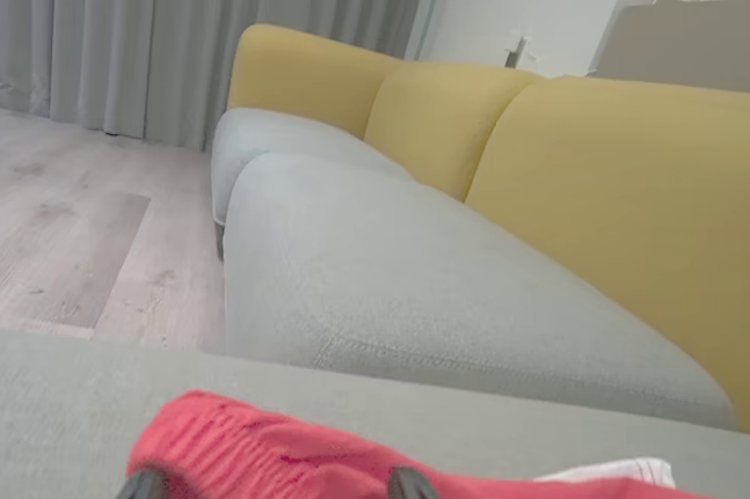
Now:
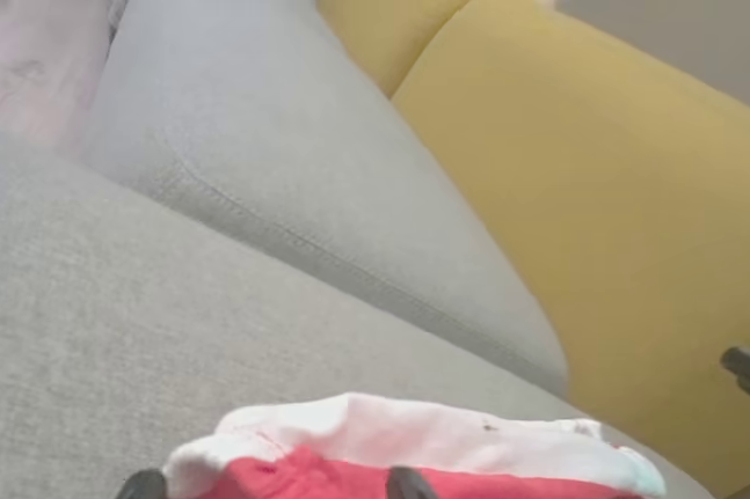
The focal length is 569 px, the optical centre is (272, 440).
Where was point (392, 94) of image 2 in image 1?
[466, 200]
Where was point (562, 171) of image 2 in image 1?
[655, 218]
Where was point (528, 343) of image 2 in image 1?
[674, 385]
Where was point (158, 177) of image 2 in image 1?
[314, 346]
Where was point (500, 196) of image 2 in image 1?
[600, 255]
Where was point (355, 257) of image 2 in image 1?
[487, 359]
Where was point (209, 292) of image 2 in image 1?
[405, 430]
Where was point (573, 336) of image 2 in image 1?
[721, 364]
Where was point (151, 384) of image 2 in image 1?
out of view
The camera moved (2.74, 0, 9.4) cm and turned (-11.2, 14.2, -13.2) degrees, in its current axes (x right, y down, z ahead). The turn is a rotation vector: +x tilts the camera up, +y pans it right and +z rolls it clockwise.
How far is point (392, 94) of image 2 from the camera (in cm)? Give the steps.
Match in image 1: (466, 200)
Lens distortion: small
With the camera's turn undone = (466, 200) rotated by (11.2, -14.2, 13.2) degrees = (393, 116)
Shift in y = 116 - 94 = 22 px
Pixels from centre = 116 - 440 = -324 px
Depth = (focal length * move down - pixels from centre * move ahead) / shift = (569 * 0 - (-324) * 9.4) / 22 = (0 - (-3045.6)) / 22 = 3045.6 / 22 = 138.4 cm
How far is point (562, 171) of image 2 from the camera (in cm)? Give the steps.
Match in image 1: (655, 218)
Lens distortion: too large to triangulate
Estimated depth ~ 84.5 cm
